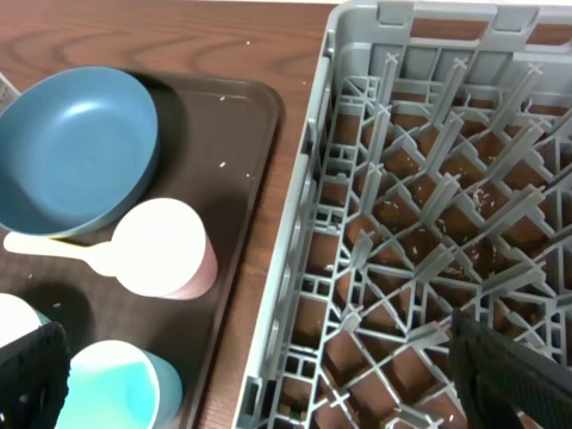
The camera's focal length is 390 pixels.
(1) If you swept your gaze across the photo from one side edge to the other, which edge, left or right, should you start from to reach the light blue bowl at pixel <68, 154> as late as possible?
Solution: right
(2) Would nudging the camera leftward bring the light blue bowl at pixel <68, 154> closer to the middle of the view?
Solution: yes
